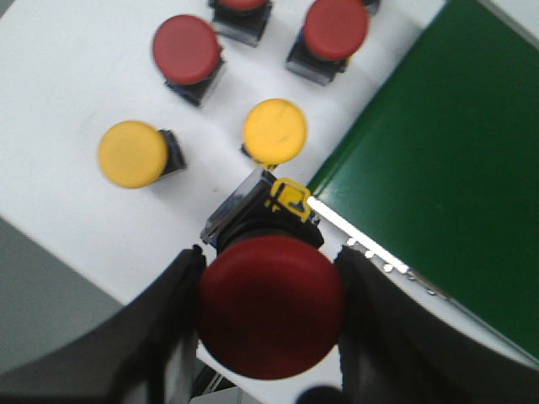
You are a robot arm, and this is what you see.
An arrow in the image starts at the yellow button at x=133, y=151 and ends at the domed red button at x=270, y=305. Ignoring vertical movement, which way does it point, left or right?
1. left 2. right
2

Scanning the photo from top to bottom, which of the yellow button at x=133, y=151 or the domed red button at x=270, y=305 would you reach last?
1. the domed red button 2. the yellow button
1

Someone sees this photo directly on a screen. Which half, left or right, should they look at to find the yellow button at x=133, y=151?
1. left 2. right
1

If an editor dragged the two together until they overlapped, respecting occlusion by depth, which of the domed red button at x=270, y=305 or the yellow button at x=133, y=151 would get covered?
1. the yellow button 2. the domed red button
1

